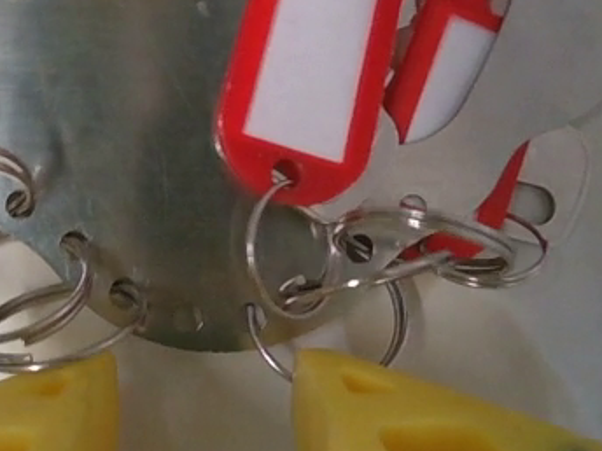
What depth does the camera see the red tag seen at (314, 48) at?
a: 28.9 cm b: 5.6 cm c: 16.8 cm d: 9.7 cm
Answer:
d
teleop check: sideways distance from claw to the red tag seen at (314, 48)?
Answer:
1.5 cm to the right
